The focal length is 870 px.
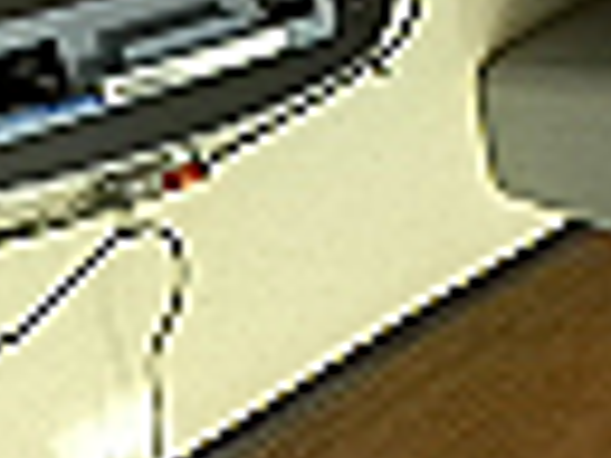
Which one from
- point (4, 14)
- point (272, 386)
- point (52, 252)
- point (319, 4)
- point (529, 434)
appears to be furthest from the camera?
point (529, 434)

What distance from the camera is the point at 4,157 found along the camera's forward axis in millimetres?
413

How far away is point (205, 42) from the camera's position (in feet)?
1.428

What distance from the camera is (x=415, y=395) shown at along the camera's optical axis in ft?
3.872

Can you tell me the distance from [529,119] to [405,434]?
1.465 feet

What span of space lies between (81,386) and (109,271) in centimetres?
12.1

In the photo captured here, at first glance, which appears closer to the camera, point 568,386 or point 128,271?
point 128,271

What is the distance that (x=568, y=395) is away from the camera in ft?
4.387

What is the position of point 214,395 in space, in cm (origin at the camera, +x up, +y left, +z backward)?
(-18.6, 10.2, -96.3)

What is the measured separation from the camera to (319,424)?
110.1 centimetres

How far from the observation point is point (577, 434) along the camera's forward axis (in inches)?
53.16

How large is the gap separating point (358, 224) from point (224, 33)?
0.603 meters

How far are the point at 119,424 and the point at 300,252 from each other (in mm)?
272

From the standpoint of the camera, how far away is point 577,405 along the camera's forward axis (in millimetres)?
1348

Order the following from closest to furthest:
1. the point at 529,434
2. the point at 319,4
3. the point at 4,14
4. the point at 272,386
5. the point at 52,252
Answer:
the point at 4,14, the point at 319,4, the point at 52,252, the point at 272,386, the point at 529,434

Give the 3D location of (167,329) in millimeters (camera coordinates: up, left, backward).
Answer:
(-102, 141, -875)

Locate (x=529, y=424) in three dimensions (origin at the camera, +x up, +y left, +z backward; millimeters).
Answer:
(-289, -329, -1297)

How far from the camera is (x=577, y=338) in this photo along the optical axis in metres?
1.343

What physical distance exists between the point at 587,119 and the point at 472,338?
0.385 meters

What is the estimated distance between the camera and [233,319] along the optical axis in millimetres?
950

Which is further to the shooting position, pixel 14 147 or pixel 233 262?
pixel 233 262

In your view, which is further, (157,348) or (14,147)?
(157,348)

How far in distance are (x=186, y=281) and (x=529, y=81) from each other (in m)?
0.471
